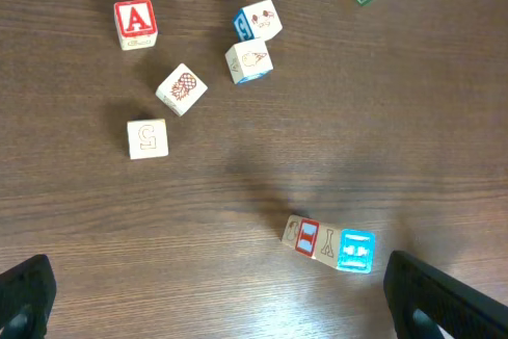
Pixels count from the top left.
Which direction, left or right, aligns the end effector with the lettered cube @ (183, 88)?
Answer:
left
up or down, end-effector frame, gripper line to the pale cube @ (247, 56), how far
Answer:
up 1.6 centimetres
If you want to line up with the pale cube @ (247, 56), is it a left or a right move?
Answer:
right
What distance along the pointing axis separates the jaws from the lettered cube @ (183, 88)?
Answer:
20.9 centimetres
The pale cube @ (247, 56) — depth?
Answer:
30.4 centimetres
